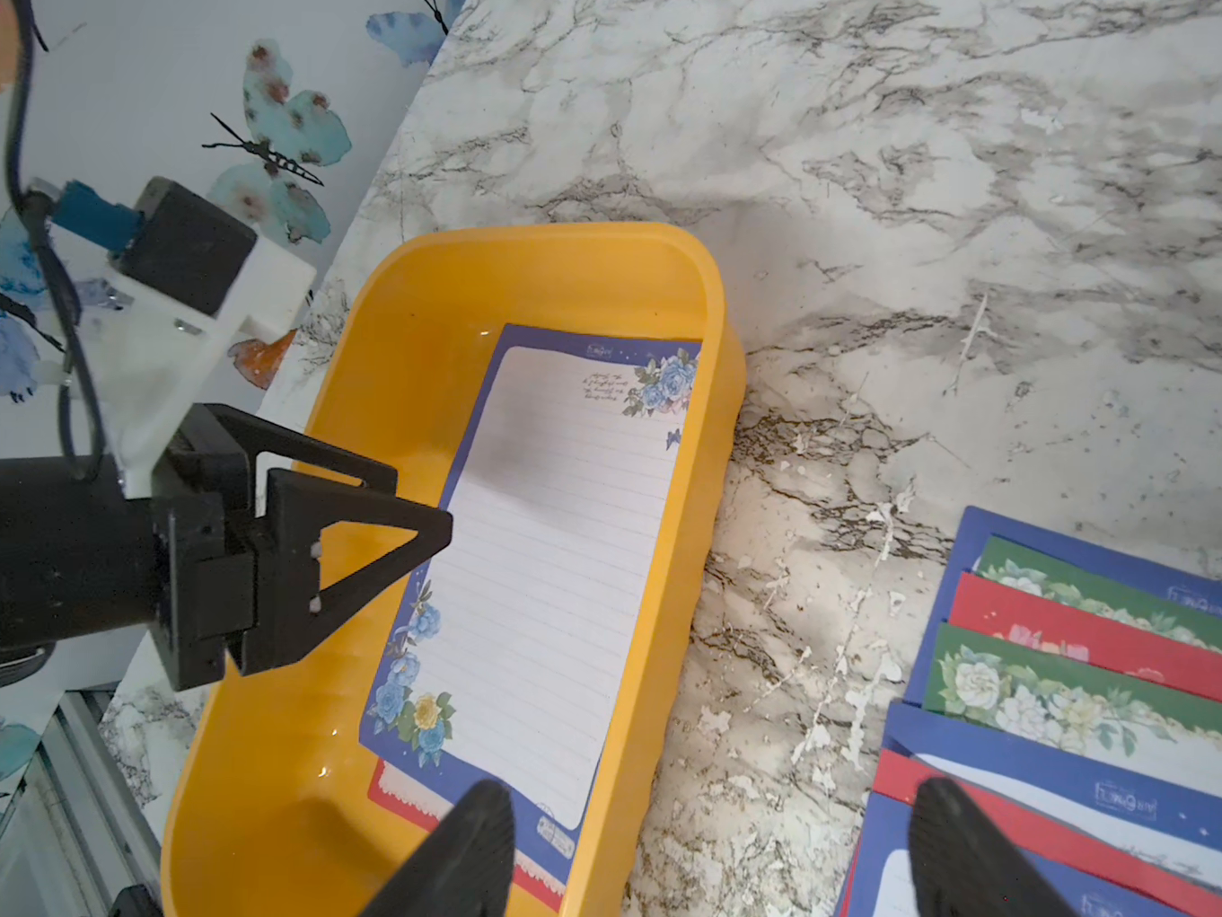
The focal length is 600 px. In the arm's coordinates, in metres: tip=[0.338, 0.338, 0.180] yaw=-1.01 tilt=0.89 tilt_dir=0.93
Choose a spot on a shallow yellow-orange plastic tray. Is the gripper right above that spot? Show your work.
Shallow yellow-orange plastic tray: pixel (280, 843)
Going straight down, the gripper lands at: (874, 755)
Error right in the image ≈ -0.315 m
Error up in the image ≈ -0.051 m
Image right, in the arm's axes = (cos(yaw), sin(yaw)) = (cos(-1.01), sin(-1.01)) = (0.532, -0.847)
Image up, in the arm's axes = (-sin(yaw), cos(yaw)) = (0.847, 0.532)
Move = error right × image right + error up × image up = -0.315 × (0.532, -0.847) + (-0.051) × (0.847, 0.532) = (-0.211, 0.240) m
Target = tip + move = (0.338, 0.338) + (-0.211, 0.240) = (0.127, 0.578) m
Length of the move = √((-0.211)² + 0.240²) = 0.320 m
Lined up (within 0.02 m)? 0.320 ≥ 0.02, so no
